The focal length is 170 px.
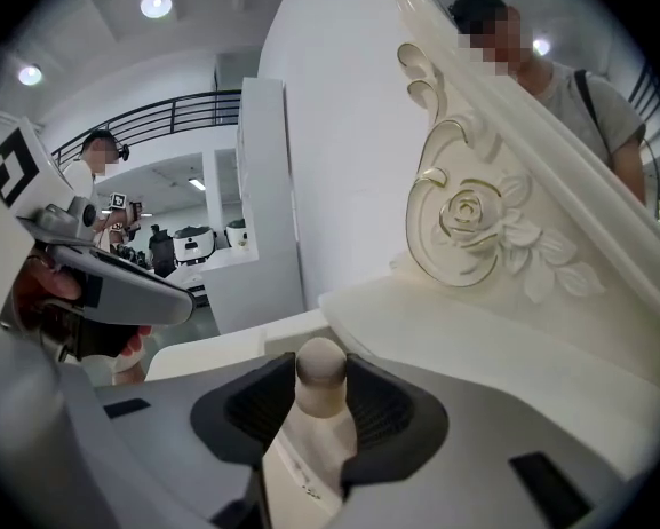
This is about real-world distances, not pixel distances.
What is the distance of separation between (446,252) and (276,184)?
97.4cm

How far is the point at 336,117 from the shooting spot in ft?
1.433

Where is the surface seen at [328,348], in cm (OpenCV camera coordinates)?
(0.0, 5.3, 10.2)

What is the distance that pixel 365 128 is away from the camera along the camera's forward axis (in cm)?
35.1

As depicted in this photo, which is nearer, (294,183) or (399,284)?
(399,284)

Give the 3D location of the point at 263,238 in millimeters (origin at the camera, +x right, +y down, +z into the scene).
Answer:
(-385, -152, 958)

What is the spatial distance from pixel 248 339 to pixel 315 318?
12.6 centimetres

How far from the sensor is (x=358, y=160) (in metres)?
0.403

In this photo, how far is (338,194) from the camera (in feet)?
1.719

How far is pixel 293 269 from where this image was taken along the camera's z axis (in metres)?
1.063

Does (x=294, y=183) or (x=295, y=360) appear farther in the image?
(x=294, y=183)

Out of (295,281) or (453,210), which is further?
(295,281)

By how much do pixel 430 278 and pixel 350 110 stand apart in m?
0.471

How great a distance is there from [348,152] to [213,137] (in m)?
2.894

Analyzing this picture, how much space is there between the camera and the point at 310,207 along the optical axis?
747 millimetres

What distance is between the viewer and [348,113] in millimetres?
388

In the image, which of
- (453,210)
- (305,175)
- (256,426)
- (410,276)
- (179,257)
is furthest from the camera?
(179,257)

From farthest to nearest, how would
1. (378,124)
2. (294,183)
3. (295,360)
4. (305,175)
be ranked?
(294,183)
(305,175)
(378,124)
(295,360)

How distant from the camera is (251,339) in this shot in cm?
26.6

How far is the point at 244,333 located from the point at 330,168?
0.539m

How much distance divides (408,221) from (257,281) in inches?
37.82

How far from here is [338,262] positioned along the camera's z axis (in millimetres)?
600

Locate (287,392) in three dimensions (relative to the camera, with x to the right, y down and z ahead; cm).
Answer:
(-2.4, 7.5, 8.5)
